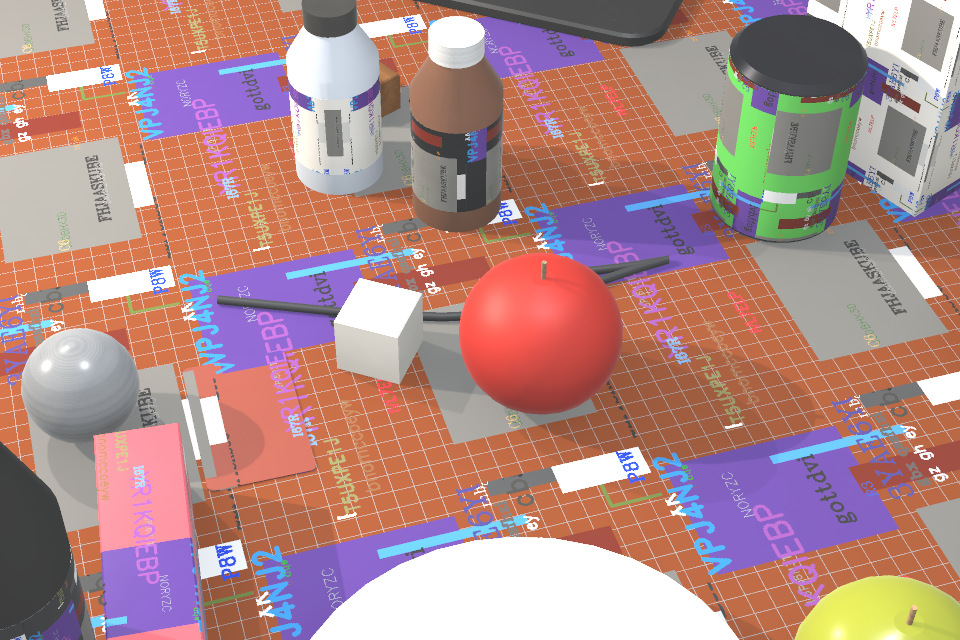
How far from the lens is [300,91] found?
90.1 centimetres

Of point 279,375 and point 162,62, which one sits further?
point 162,62

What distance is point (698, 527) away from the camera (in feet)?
2.523

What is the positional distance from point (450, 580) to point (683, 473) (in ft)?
0.459

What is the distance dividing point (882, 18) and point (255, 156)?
1.222 feet

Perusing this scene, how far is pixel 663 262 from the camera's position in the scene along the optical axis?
2.950ft

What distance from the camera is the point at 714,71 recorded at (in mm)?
1037

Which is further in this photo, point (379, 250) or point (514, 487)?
point (379, 250)

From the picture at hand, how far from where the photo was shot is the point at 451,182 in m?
0.896

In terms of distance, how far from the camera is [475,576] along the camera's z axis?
0.725m

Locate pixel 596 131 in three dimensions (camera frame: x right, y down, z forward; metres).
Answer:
(0.072, -0.116, 0.990)

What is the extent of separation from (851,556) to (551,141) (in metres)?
0.341

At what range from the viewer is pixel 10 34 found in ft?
3.479

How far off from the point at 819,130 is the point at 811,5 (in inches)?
4.04

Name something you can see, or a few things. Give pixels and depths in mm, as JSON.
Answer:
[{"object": "cube", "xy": [379, 330], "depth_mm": 814}, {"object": "ball", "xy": [80, 385], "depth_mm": 766}]

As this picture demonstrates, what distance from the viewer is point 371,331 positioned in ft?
2.670

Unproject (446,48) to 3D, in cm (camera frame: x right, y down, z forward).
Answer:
(-1.8, -14.3, 84.8)

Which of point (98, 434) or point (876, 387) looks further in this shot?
point (876, 387)
